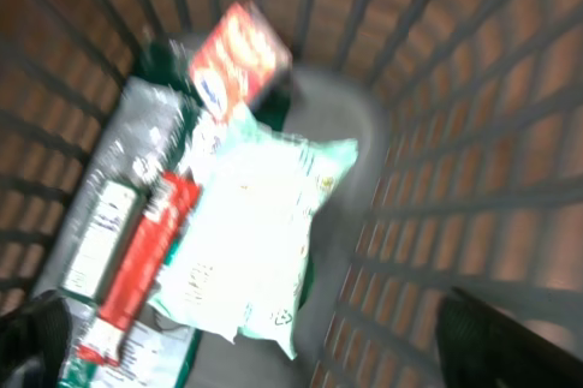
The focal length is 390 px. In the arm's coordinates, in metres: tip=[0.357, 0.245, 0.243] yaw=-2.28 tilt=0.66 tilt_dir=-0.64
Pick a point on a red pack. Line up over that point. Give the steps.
Red pack: pixel (176, 195)
Going straight down, the gripper lands at: (269, 270)
Error right in the image: about -0.072 m
Error up in the image: about 0.056 m
Image right, in the arm's axes = (cos(yaw), sin(yaw)) = (cos(-2.28), sin(-2.28)) = (-0.651, -0.759)
Image up, in the arm's axes = (-sin(yaw), cos(yaw)) = (0.759, -0.651)
Move = error right * image right + error up * image up = -0.072 * (-0.651, -0.759) + 0.056 * (0.759, -0.651) = (0.089, 0.018) m
New position = tip + move = (0.357, 0.245) + (0.089, 0.018) = (0.446, 0.263) m
Distance to move = sqrt(0.089^2 + 0.018^2) = 0.091 m
Lined up before moving (within 0.02 m)? 0.091 >= 0.02, so no
